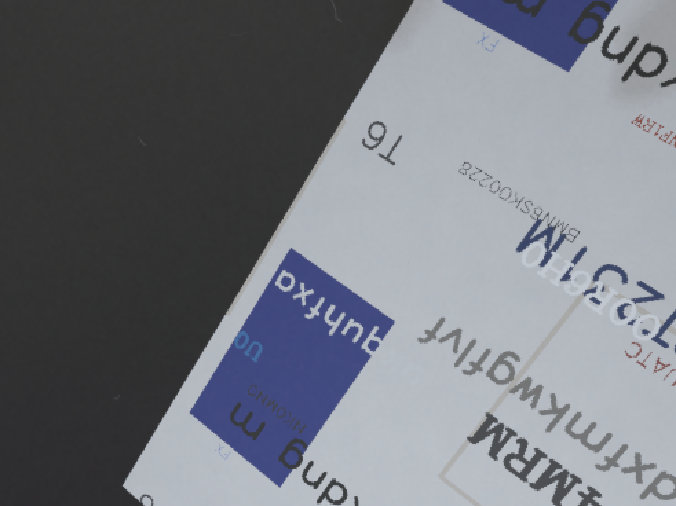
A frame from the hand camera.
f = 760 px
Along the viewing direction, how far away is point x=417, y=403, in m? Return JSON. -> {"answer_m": 0.301}
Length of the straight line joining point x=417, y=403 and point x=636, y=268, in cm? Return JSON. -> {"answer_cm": 9.3}
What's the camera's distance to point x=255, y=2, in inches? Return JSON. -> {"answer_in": 12.1}
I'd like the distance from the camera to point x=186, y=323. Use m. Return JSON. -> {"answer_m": 0.330}
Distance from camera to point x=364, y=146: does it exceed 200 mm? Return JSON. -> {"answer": true}
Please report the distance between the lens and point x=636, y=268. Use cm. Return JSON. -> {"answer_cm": 27.5}
